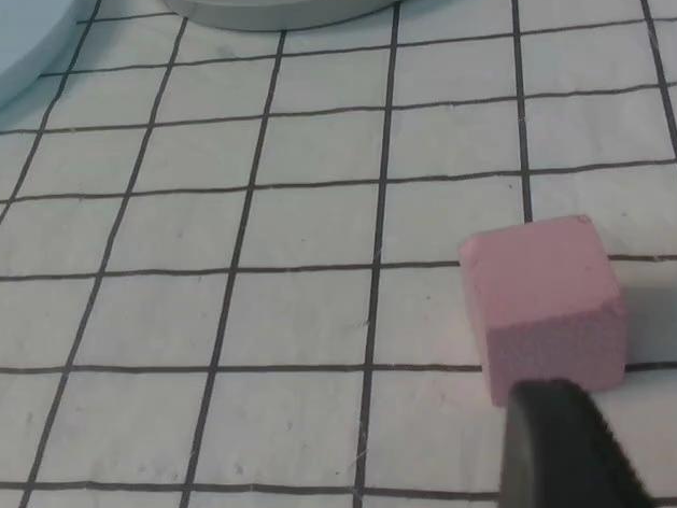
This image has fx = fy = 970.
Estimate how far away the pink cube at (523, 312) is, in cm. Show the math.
Physical size ≈ 3.7 cm
Edges: (471, 321), (621, 297)
Apparent size = √((621 − 471)² + (321 − 297)²) = 152 px
Distance from the camera = focal length × physical size ÷ apparent size = 970 × 3.7 ÷ 152 = 23.6 cm
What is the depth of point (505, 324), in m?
0.24
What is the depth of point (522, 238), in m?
0.26
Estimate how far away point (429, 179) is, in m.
0.34
